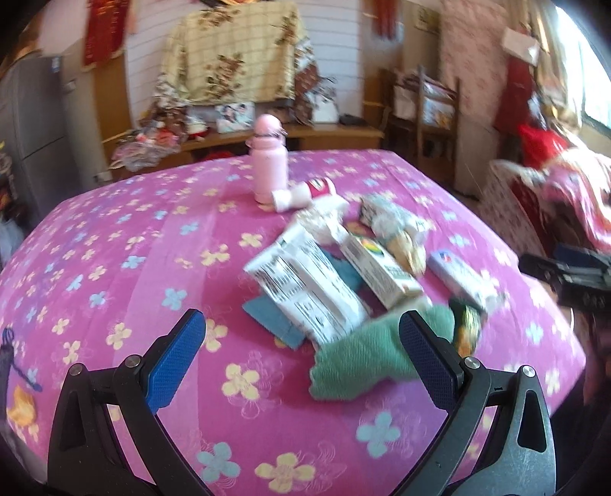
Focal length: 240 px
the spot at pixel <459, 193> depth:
153.2 cm
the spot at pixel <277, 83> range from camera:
123.8 cm
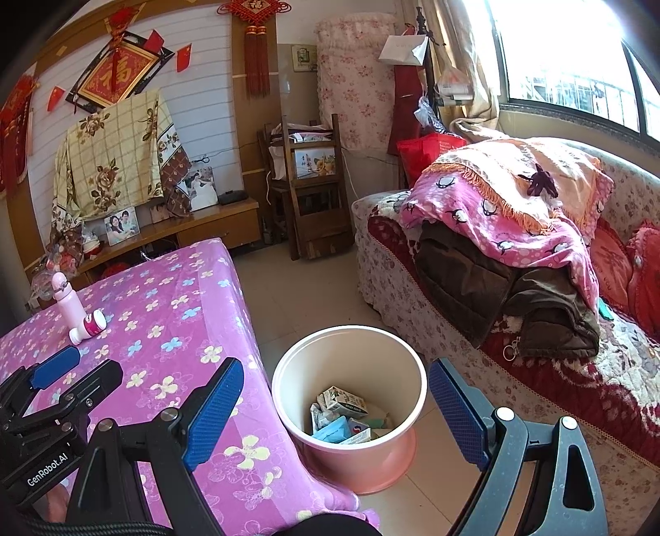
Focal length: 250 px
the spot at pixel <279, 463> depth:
21.9 cm
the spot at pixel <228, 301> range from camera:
48.6 cm
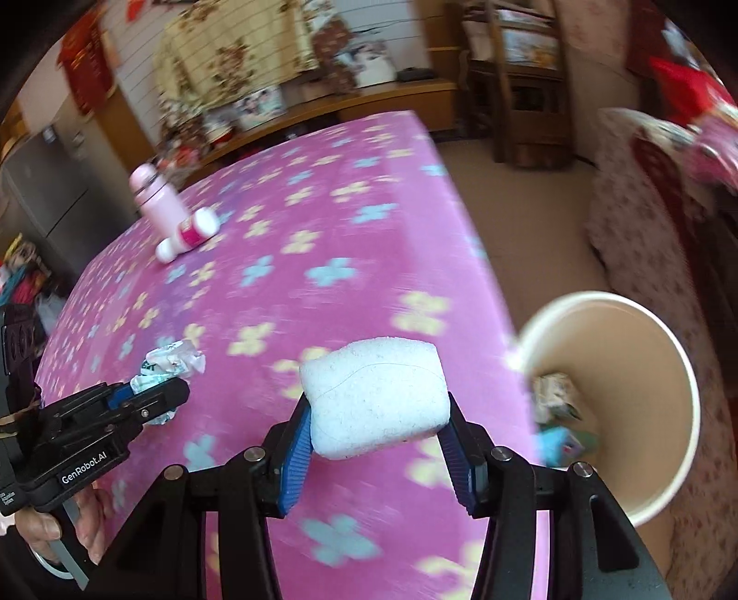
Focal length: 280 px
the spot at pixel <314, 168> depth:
41.8 cm
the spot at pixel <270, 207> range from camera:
37.3 cm
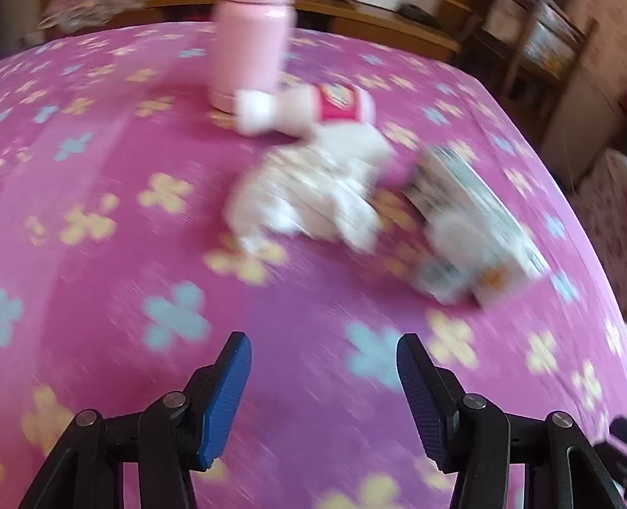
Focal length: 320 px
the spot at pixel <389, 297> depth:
18.9 cm
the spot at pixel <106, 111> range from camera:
25.1 cm
